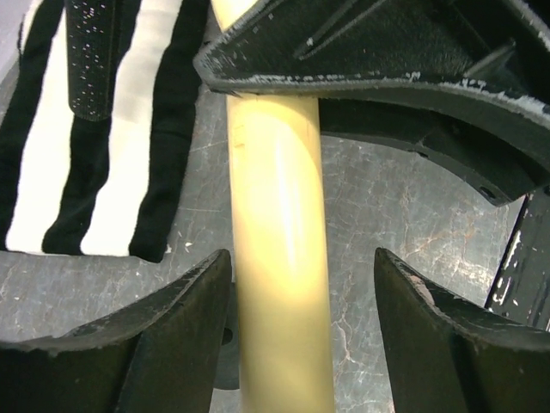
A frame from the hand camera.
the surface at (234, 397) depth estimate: 40.5 centimetres
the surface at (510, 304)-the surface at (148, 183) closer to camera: the surface at (510, 304)
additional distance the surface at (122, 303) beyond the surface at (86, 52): 13.5 centimetres
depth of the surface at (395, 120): 14.4 centimetres
